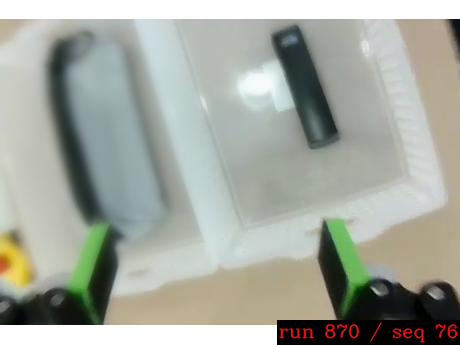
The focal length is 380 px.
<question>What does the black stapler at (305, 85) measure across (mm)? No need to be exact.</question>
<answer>29 millimeters</answer>
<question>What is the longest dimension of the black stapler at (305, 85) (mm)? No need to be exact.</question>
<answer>112 millimeters</answer>
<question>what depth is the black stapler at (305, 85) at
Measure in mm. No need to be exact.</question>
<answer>339 millimeters</answer>
